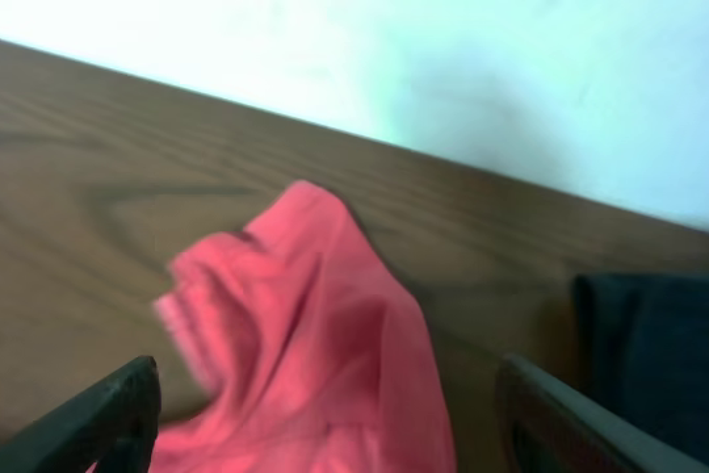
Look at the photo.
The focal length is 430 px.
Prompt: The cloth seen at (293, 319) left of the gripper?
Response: yep

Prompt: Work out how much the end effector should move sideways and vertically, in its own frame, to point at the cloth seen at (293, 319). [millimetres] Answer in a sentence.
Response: Aligning the claw with the cloth seen at (293, 319) in the gripper's frame takes 17 millimeters left and 67 millimeters down.

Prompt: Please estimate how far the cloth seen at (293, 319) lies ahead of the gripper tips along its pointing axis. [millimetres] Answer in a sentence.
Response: In the pointing direction, the distance still to close between the jaws and the cloth seen at (293, 319) is 119 millimeters.

